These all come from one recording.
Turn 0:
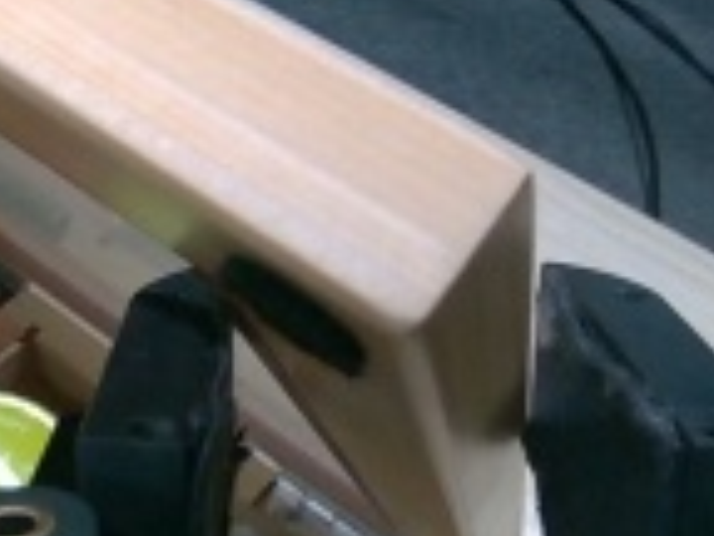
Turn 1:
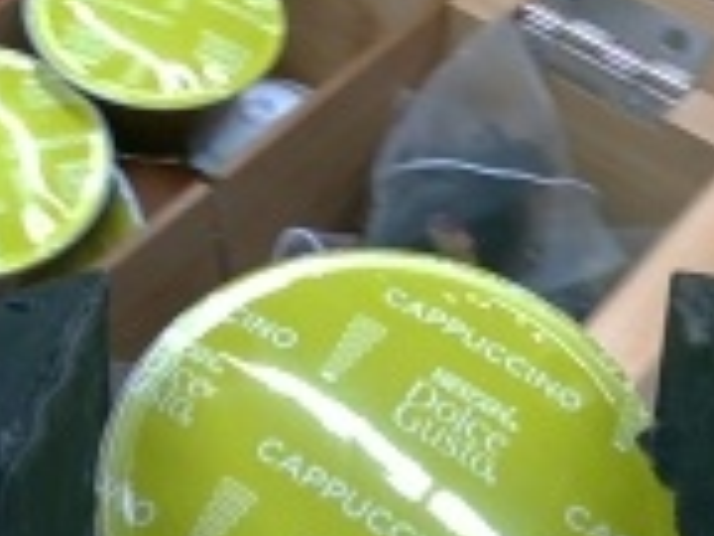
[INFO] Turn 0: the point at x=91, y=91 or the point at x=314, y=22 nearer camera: The point at x=91, y=91.
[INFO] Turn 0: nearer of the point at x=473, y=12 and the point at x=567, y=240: The point at x=567, y=240.
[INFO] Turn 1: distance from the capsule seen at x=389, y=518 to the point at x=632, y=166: 5.8 inches.
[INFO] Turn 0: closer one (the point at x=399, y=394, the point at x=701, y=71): The point at x=399, y=394.
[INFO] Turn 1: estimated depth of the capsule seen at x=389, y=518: 3.3 inches.
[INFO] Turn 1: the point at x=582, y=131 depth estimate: 8.7 inches.
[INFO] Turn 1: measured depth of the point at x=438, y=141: 7.9 inches.
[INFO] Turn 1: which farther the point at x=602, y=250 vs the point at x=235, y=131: The point at x=235, y=131.
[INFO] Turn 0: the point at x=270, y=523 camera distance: 10.9 inches.
